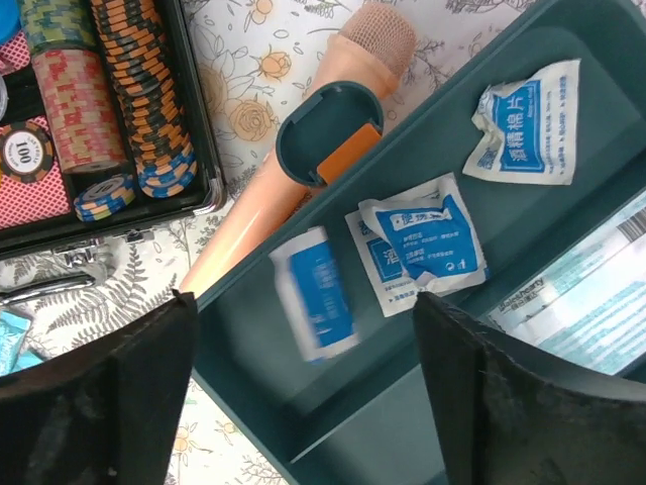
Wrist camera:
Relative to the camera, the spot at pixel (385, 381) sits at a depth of 0.19 m.
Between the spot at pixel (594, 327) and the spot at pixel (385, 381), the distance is 0.09 m.
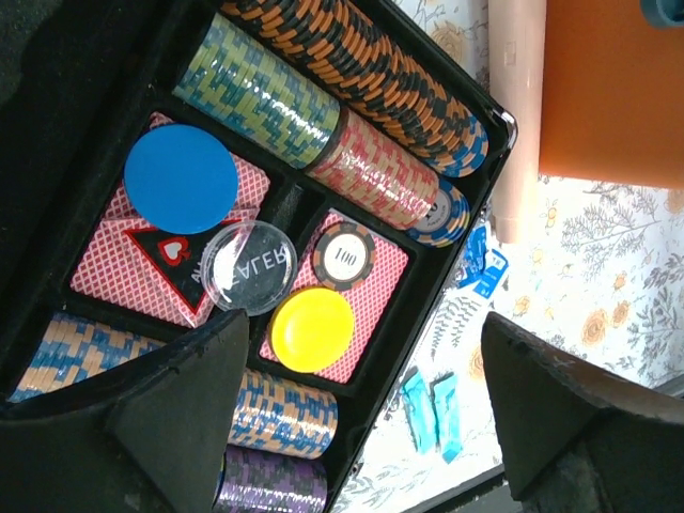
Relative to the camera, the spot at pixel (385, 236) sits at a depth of 0.28 m.
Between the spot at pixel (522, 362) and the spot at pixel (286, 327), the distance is 0.17 m.
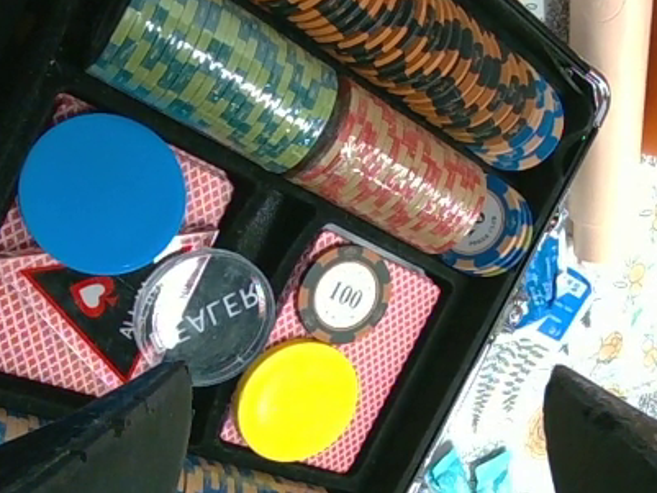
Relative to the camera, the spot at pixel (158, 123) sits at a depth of 0.23 m.
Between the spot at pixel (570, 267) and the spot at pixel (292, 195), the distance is 0.17 m.
